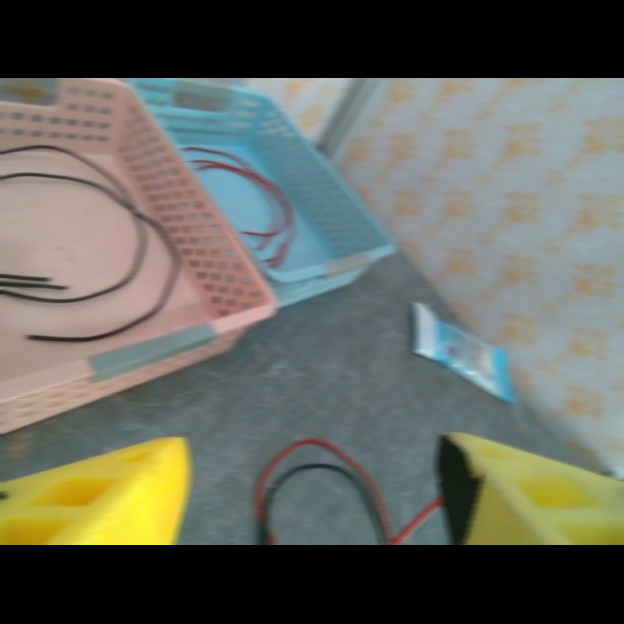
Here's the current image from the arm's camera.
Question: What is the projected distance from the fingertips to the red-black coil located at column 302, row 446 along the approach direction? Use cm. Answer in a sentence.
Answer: The along-axis distance from the fingertips to the red-black coil located at column 302, row 446 works out to 18.4cm.

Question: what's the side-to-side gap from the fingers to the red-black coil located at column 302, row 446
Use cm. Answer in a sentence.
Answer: Measured sideways from the fingers, the position of the red-black coil located at column 302, row 446 is 0.8cm left.

